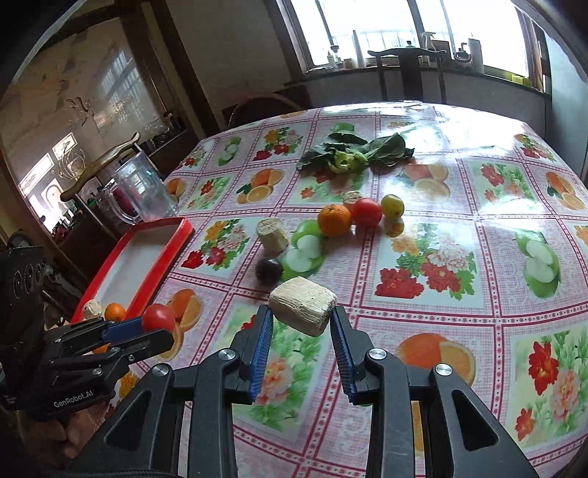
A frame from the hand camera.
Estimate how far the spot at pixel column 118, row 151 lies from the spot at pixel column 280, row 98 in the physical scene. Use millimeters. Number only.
1212
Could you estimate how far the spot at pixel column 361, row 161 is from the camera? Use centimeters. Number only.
28.3
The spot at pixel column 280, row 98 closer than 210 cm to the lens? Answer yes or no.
yes
